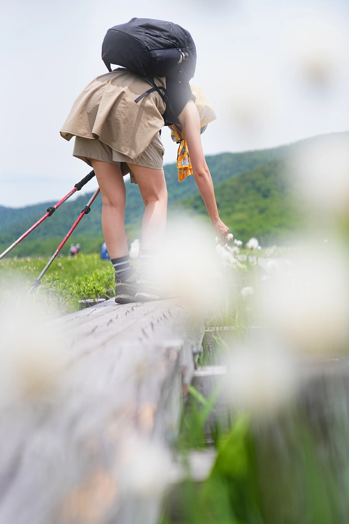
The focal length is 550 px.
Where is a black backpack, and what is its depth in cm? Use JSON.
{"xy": [151, 49], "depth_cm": 223.8}
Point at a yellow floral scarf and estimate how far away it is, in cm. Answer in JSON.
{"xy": [181, 137], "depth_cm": 260.8}
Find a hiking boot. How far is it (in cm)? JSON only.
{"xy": [126, 286], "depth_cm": 240.9}
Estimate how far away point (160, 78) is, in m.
2.349
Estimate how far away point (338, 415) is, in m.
1.205
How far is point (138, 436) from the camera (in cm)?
108.2
